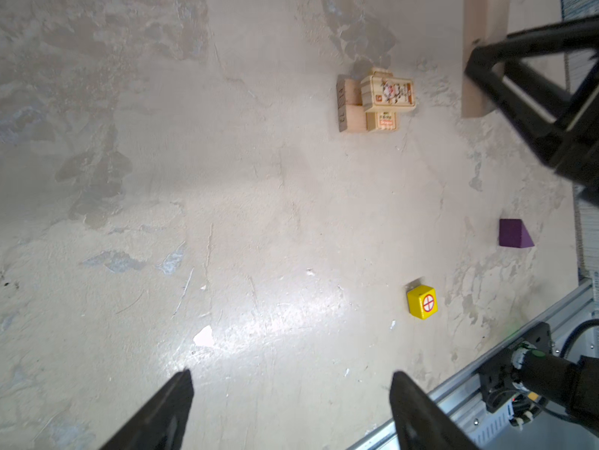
<question>Estimate the extra distance from the camera to the surface at (227, 318) compared with the surface at (438, 432). Answer in cm.</question>
<answer>16 cm.</answer>
<question>How far back from the lens is the surface at (235, 410)? Answer in cm.</question>
<answer>24 cm.</answer>
<question>the camera and the surface at (459, 197) less than 80 cm apart? (Y/N)</question>
<answer>Y.</answer>
<question>Which is the far one, the surface at (203, 291) or the surface at (448, 342)?</question>
<answer>The surface at (448, 342).</answer>
<question>Measure the straight-line distance from the surface at (448, 342) to the surface at (235, 410). Answer in cm.</question>
<answer>31 cm.</answer>
<question>Estimate how far from the lens the surface at (470, 219) is. Answer in cm.</question>
<answer>39 cm.</answer>
